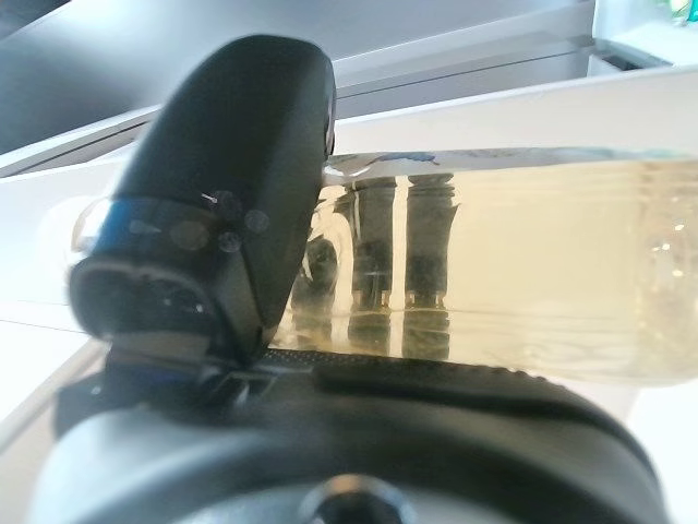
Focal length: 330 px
Estimate the distance from the camera to pixel (518, 94). Answer: around 22.5 centimeters
